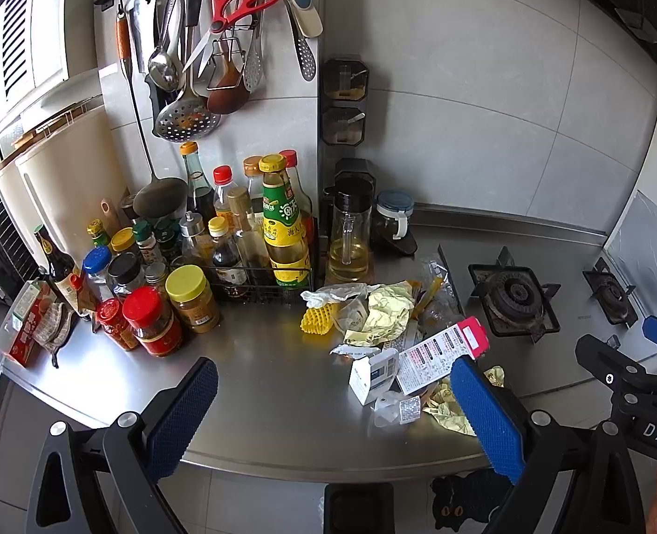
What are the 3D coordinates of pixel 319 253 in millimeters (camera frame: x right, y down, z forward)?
(-19, -29, 629)

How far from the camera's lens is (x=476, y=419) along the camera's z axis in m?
0.084

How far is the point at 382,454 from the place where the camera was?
33.5 cm

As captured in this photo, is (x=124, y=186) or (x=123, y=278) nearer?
(x=123, y=278)

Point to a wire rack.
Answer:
(265, 293)

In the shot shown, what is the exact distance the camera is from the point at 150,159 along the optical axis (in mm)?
479

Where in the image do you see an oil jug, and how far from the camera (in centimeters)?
(350, 230), 48.3 centimeters

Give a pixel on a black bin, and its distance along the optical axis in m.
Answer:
(358, 512), 0.631 m

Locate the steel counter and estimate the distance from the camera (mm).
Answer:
(261, 398), 398 mm

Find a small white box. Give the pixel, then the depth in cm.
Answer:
(373,377), 33.5 cm

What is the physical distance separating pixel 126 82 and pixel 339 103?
0.420 m

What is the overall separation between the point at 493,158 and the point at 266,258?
1.917ft

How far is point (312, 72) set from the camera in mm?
332

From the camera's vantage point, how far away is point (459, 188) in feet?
2.177

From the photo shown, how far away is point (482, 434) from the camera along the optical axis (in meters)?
0.077

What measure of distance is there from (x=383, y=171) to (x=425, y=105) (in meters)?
0.190

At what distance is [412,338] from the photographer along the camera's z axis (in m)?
0.438

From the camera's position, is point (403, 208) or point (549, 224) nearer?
point (403, 208)

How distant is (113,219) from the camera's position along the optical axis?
47.4 centimetres

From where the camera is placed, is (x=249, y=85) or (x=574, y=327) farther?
(x=574, y=327)

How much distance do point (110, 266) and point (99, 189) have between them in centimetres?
19.4

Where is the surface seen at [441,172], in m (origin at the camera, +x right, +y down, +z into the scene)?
(0.273, -0.233, 0.638)
